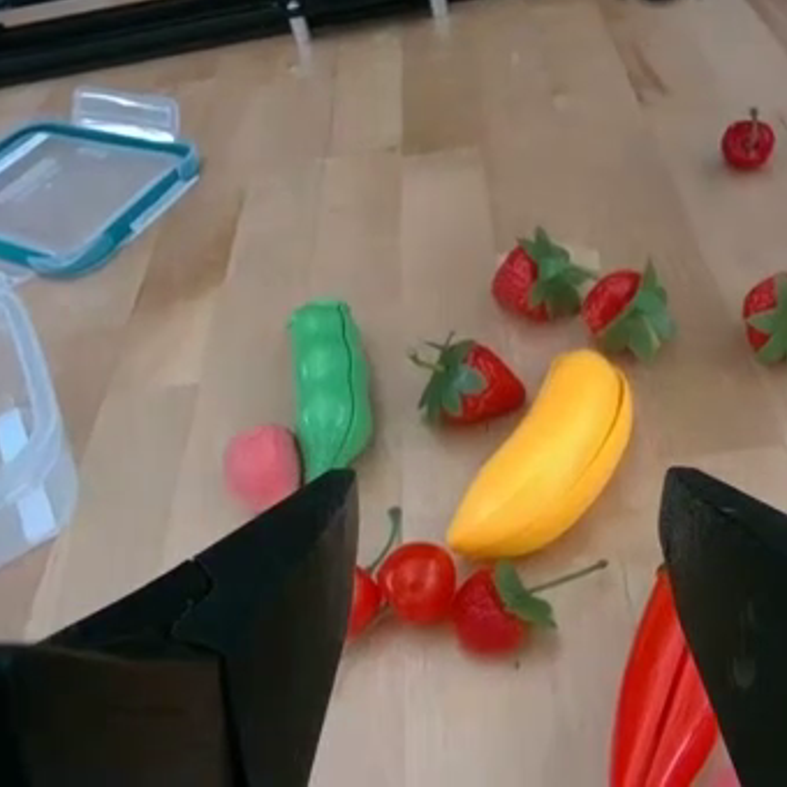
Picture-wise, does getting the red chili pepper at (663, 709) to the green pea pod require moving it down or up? up
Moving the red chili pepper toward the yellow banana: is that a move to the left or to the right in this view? left
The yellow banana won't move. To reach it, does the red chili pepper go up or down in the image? up
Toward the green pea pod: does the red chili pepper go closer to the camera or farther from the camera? farther
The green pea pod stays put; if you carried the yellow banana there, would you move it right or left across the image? left
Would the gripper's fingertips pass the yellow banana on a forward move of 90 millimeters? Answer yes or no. no
